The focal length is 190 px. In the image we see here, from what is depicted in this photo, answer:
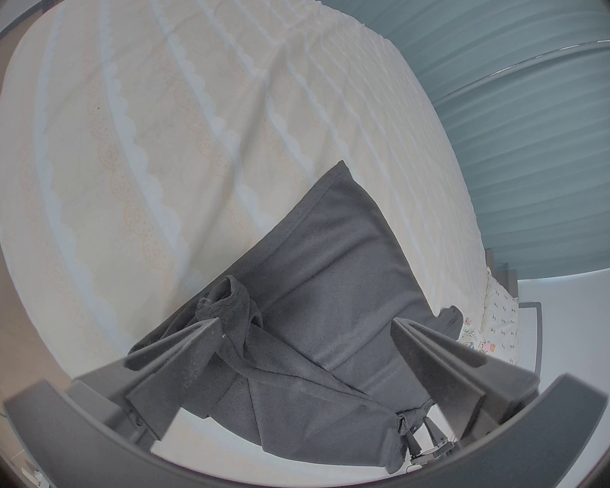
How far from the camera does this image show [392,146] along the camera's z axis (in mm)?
325

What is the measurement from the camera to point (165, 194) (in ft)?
0.393

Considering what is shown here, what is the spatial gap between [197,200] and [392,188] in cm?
29.5

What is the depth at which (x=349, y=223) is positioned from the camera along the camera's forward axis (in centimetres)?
21.6

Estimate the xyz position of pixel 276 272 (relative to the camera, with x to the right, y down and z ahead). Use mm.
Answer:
(-25, 25, 160)

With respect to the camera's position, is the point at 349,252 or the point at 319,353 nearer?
the point at 319,353

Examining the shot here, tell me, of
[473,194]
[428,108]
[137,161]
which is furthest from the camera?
[473,194]

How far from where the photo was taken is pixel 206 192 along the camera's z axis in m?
0.136

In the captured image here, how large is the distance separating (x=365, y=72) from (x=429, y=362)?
0.546 metres

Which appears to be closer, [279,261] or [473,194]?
[279,261]

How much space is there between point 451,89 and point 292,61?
4.422ft

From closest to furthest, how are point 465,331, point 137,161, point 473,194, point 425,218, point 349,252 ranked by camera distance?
point 137,161 → point 349,252 → point 425,218 → point 465,331 → point 473,194

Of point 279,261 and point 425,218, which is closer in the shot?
point 279,261

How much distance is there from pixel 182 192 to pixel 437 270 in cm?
49.0

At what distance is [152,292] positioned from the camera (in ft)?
0.361

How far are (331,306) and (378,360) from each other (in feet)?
0.416

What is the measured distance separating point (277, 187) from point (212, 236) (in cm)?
7.8

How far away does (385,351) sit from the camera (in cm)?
24.0

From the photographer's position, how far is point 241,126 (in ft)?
0.503

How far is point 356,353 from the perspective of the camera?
8.16 inches

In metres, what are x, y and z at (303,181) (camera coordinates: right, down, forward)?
(-0.002, -0.066, 0.193)

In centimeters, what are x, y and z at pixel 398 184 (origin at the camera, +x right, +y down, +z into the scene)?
(17.1, -10.8, 31.3)

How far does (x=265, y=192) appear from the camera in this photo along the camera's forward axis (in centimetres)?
16.9
